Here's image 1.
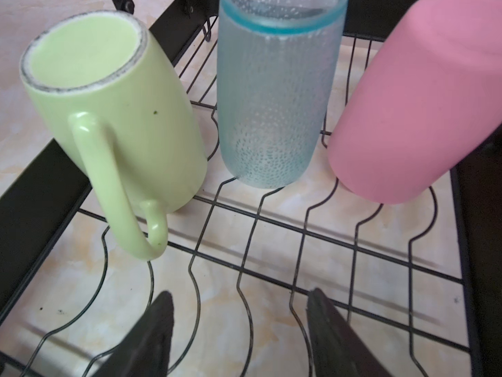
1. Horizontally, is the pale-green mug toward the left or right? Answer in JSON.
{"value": "left"}
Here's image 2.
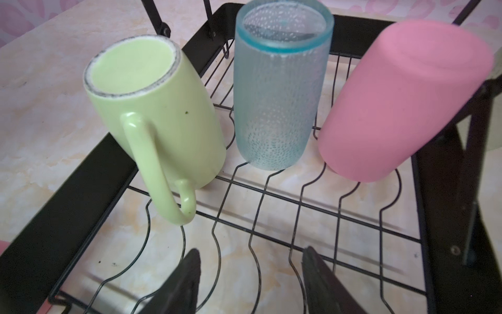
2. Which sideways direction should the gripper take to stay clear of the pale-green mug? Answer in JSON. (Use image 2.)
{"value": "right"}
